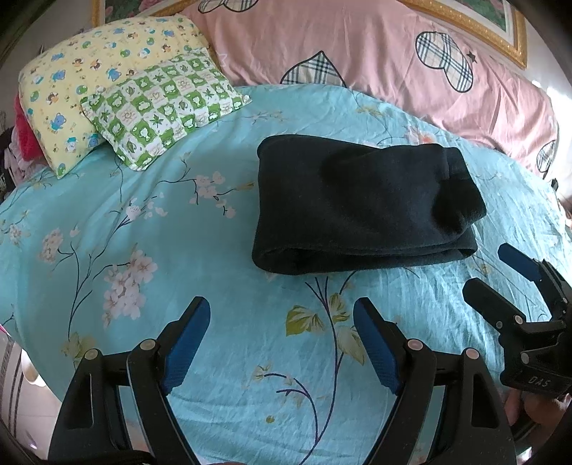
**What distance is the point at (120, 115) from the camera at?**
29.1cm

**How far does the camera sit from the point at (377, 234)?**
15.9cm

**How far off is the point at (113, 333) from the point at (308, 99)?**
57.2cm

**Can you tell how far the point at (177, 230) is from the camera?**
22.6cm

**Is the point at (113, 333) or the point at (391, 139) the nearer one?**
the point at (113, 333)

